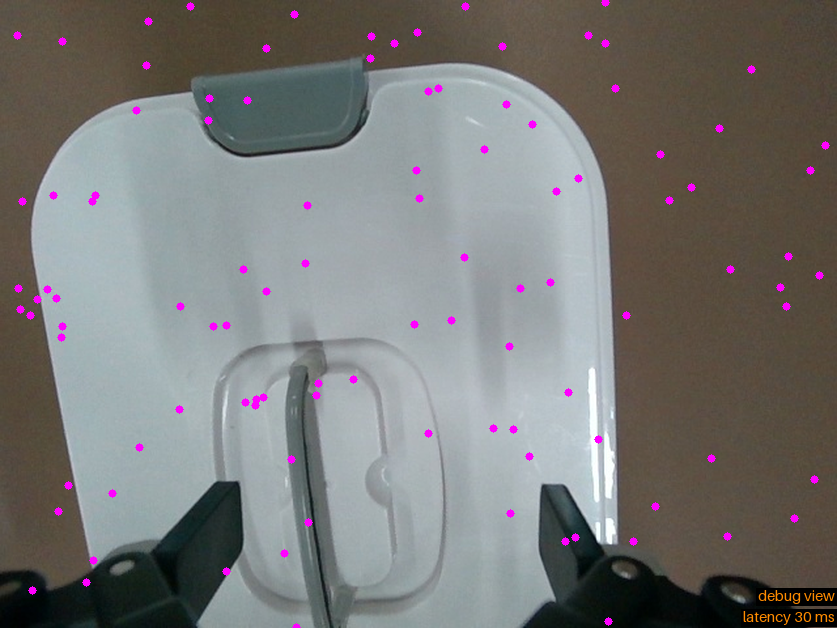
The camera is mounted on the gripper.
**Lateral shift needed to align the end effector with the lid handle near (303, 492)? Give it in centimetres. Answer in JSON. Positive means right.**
{"right_cm": -3.6}

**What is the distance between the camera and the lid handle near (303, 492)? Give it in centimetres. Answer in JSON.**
{"answer_cm": 19.8}

